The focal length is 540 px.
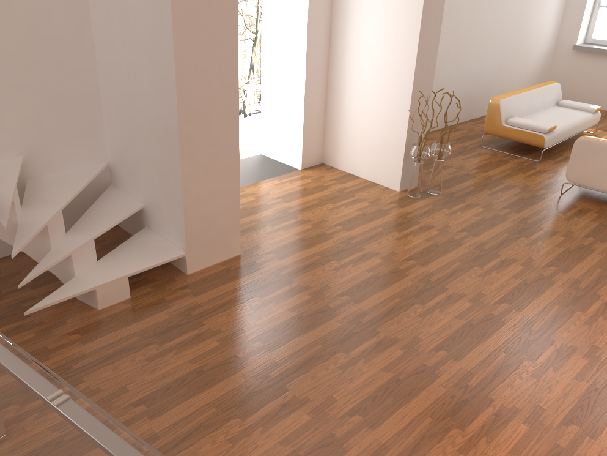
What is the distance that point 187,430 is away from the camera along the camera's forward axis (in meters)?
2.71

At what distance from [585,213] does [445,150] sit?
152 centimetres

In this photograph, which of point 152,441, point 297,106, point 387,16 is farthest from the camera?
point 297,106

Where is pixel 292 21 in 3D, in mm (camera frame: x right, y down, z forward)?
(-115, -2142, 5628)

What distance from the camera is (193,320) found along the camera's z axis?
3.53m

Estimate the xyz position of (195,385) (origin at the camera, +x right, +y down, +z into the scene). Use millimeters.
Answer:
(-598, 872, 2997)

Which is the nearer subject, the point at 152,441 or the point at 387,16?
the point at 152,441

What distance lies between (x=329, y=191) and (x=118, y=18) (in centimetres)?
268

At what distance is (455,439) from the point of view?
2738 mm

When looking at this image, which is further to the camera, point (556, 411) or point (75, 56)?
point (75, 56)

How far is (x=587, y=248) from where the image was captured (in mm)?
4700

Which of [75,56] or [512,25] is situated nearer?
[75,56]

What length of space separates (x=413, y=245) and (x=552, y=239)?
4.26ft

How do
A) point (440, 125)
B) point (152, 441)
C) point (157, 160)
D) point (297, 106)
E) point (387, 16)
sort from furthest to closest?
point (440, 125) > point (297, 106) > point (387, 16) > point (157, 160) > point (152, 441)

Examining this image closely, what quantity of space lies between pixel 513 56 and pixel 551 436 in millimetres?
7431

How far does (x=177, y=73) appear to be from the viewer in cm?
340

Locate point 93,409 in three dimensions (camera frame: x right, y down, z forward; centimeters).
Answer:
(-71, 61, 182)

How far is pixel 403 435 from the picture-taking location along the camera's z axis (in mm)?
2746

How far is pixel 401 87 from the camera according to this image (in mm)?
5300

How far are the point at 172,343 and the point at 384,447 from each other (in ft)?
4.62

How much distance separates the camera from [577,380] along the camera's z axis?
10.4ft

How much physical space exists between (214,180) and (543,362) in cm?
247

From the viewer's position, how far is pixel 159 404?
286 cm
